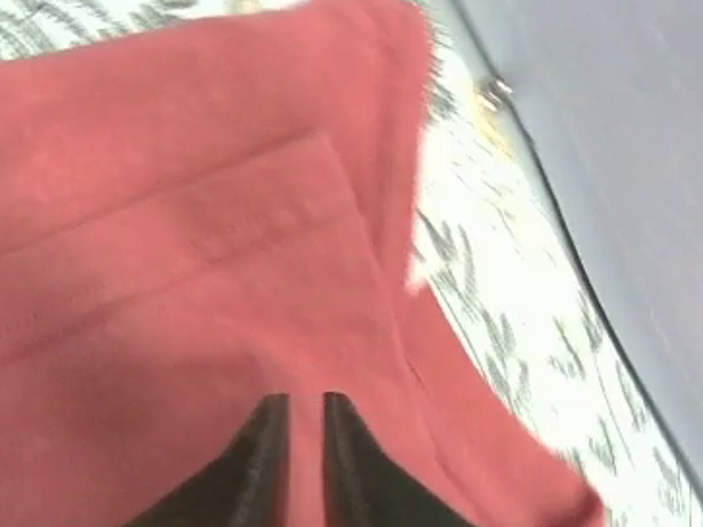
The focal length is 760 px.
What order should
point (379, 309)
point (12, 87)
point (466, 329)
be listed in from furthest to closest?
1. point (466, 329)
2. point (379, 309)
3. point (12, 87)

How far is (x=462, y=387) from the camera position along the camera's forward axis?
0.209 meters

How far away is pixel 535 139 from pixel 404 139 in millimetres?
57

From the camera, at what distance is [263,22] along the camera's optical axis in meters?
0.198

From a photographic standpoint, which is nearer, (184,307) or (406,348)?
(184,307)

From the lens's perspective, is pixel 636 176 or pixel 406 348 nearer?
pixel 406 348

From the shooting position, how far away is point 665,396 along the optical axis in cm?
25.0

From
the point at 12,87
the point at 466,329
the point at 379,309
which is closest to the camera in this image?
the point at 12,87

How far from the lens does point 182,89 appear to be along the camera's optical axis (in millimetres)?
185

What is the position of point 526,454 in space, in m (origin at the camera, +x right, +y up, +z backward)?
(0.050, -0.055, -0.216)

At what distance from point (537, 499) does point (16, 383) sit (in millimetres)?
143

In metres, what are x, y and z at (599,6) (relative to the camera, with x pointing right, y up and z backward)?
(0.068, 0.071, -0.218)

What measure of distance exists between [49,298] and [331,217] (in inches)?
2.72

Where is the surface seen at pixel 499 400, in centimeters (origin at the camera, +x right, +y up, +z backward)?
(4.2, -4.0, -21.8)

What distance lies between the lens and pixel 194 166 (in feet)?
0.594

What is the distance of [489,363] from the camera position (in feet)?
0.728

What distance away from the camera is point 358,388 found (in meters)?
0.186

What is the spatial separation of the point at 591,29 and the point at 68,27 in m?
0.142

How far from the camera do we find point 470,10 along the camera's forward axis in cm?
24.5

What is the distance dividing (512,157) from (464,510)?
0.356 ft

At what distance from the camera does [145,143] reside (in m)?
0.178

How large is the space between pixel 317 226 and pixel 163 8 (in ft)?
0.230
